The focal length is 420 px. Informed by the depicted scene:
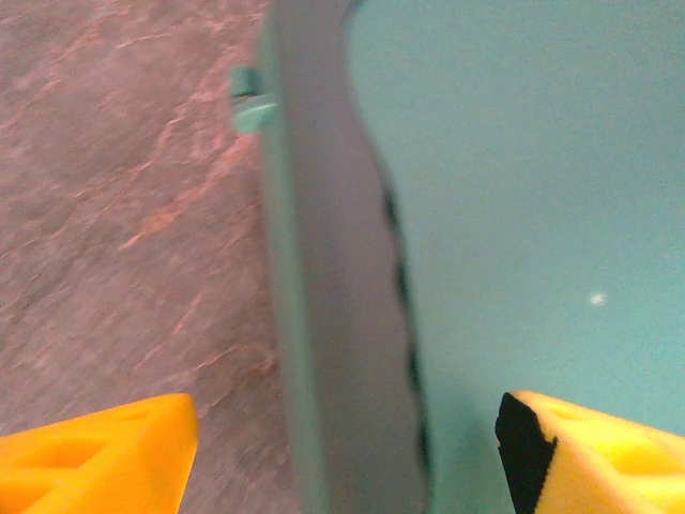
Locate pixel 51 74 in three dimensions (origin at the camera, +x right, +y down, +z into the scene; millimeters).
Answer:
(-162, -104, 237)

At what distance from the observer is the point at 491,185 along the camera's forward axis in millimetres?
97

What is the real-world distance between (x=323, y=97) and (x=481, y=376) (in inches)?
2.85

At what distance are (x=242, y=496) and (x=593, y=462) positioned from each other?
21.3cm

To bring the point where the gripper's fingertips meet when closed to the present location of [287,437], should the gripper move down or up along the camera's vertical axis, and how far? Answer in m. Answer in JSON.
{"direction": "down", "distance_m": 0.066}

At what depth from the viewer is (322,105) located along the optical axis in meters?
0.10

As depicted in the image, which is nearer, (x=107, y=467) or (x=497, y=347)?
(x=107, y=467)

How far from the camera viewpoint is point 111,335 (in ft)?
0.74

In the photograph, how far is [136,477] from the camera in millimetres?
71

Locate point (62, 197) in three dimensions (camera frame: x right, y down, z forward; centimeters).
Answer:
(-15.1, -3.3, 22.9)

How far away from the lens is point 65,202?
0.23 meters

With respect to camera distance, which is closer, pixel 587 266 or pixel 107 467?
pixel 107 467

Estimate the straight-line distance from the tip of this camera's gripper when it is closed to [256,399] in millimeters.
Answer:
156

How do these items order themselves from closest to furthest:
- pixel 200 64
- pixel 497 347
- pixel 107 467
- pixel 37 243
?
pixel 107 467 < pixel 497 347 < pixel 37 243 < pixel 200 64

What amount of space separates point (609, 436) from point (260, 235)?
0.20 meters

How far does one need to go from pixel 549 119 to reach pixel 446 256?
45 mm

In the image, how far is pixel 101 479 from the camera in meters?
0.06

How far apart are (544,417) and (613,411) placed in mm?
32

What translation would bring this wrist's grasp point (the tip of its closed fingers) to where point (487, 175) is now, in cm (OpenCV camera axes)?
(3.3, -5.4, 0.3)

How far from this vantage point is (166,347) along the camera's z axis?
23.0 centimetres

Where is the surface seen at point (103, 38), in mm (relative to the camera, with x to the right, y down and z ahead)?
(-138, -129, 245)

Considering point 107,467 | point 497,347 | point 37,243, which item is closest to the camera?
point 107,467

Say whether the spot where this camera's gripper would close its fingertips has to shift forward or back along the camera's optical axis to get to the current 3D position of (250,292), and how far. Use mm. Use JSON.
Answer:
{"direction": "forward", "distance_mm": 149}

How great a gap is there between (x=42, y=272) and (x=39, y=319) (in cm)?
2.5

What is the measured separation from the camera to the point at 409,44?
0.322 ft

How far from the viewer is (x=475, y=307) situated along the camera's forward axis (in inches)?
3.58

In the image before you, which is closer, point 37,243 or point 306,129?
point 306,129
